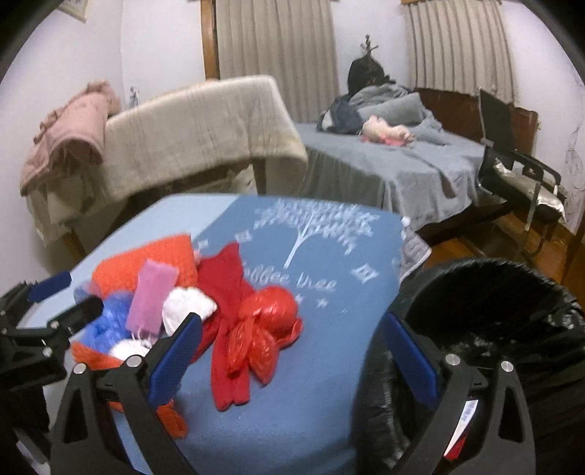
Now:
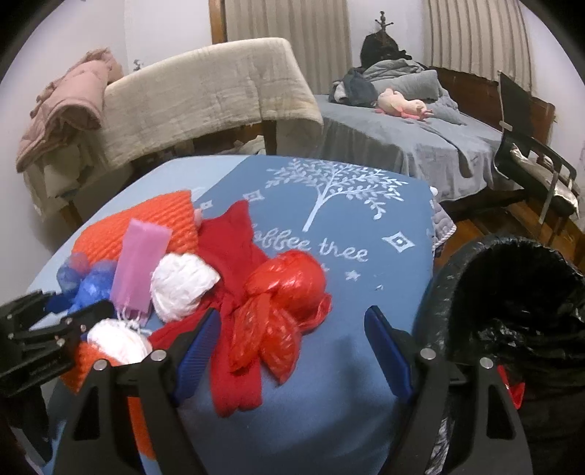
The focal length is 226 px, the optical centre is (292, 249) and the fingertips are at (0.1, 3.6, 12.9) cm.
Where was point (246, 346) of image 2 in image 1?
[237, 356]
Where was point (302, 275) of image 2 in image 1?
[277, 304]
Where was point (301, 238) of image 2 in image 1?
[282, 273]
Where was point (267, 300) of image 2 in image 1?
[252, 323]
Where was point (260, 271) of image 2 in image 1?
[247, 301]
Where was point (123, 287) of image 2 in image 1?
[139, 313]
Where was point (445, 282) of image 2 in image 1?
[399, 307]
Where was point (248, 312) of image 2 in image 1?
[238, 331]
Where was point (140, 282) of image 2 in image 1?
[153, 309]
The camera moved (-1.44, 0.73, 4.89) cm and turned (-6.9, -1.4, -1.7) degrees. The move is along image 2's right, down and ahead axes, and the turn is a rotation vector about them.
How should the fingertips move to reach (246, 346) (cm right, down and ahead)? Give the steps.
Match in image 1: (237, 356)
Lens distortion: too large to triangulate
Depth ≈ 11.2 cm
Right of the camera ≈ -2.5 cm
Down from the camera ≈ 5.3 cm
Offset = (right, down, depth) - fingertips = (-2.5, 5.3, 11.2) - (0.1, 3.6, 12.9) = (-2.6, 1.7, -1.7) cm
Between the fingers? maybe
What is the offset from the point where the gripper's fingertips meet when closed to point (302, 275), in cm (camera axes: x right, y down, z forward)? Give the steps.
Match in image 1: (277, 304)
Lens distortion: small
With the camera's turn undone = (277, 304) rotated by (6.9, 1.4, 1.7) degrees = (282, 275)
Shift in x = 282 - 302 = -20 px
Pixels from centre = 282 - 292 = -10 px
Depth = (focal length * move right - pixels from centre * move ahead) / shift = (226 * (-1.44) - (-10) * 4.89) / (-20) = (-325.44 - (-48.9)) / (-20) = -276.54 / (-20) = 13.8 cm
Right of the camera = (x - centre x) * depth / focal length = (302 - 292) * 13.8 / 226 = 0.6 cm
Down from the camera = (y - centre y) * depth / focal length = (275 - 249) * 13.8 / 226 = 1.6 cm
Offset = (right, down, depth) - fingertips = (0.6, 1.6, 13.8) - (0.1, 3.6, 12.9) = (0.5, -2.0, 0.9) cm
Between the fingers? maybe
